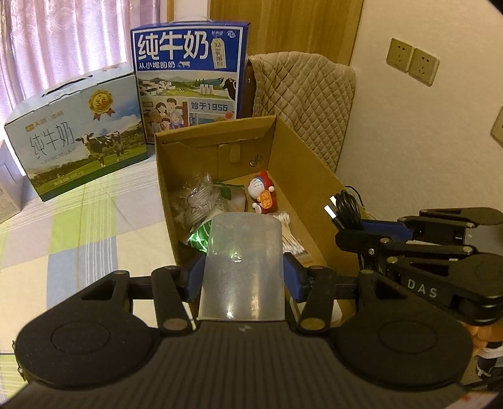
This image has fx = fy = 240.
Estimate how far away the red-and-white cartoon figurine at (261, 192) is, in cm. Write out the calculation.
Real span ≈ 4.4 cm
Endpoints: (250, 196), (274, 189)
Span in pixels = √((274 - 250)² + (196 - 189)²) = 25 px
Distance = focal length × real span / span in pixels = 240 × 4.4 / 25 = 42.2 cm
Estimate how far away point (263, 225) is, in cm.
15.3
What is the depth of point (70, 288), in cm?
27.7
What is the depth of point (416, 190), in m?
0.600
